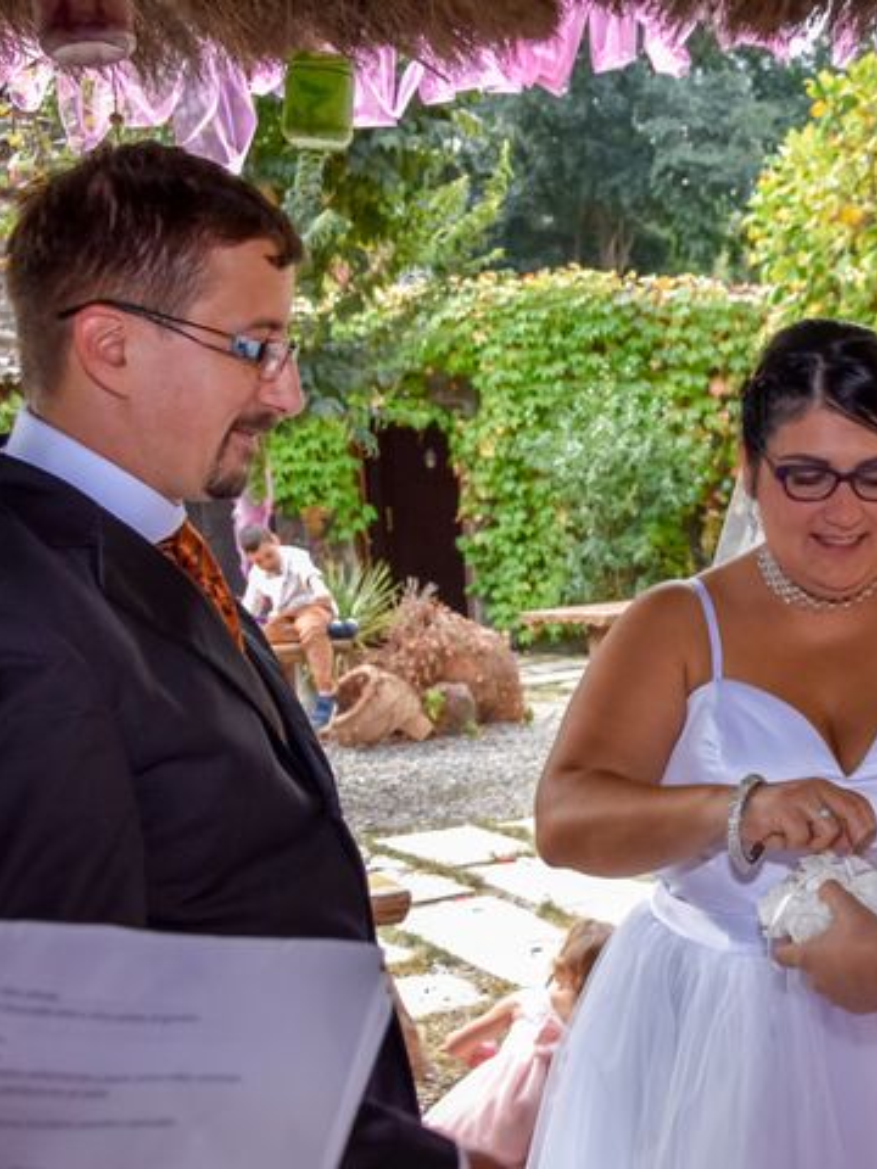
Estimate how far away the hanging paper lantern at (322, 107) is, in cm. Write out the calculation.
Endpoints: (318, 51), (318, 150)
Real size ≈ 22.7 cm
Size in pixels = 150 - 51 = 99 px
Focal length ≈ 1540 px
Depth = focal length · real size / size in pixels = 1540 · 22.7 / 99 = 353.1 cm
